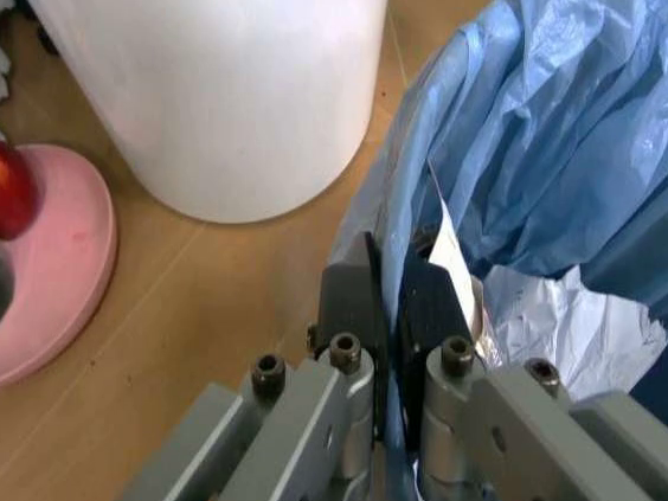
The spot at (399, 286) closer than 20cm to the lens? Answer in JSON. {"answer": true}
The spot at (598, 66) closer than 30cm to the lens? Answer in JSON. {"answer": true}
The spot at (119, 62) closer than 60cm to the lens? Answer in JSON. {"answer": true}
